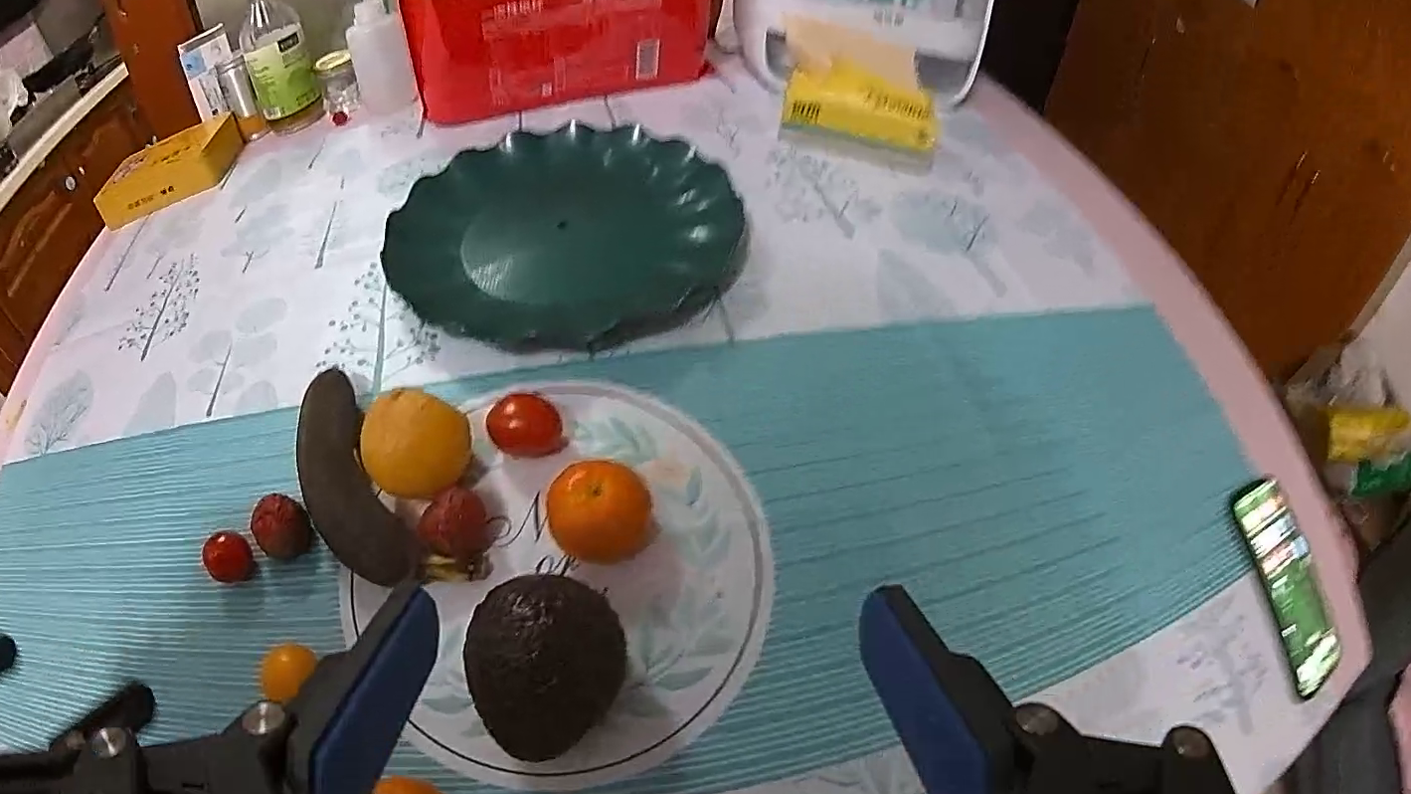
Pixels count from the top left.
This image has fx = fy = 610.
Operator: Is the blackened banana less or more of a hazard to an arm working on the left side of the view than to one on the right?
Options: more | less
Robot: more
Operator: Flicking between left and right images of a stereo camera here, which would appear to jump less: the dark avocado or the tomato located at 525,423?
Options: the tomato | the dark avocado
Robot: the tomato
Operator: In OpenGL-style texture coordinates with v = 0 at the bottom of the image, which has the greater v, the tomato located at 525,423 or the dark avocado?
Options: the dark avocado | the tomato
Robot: the tomato
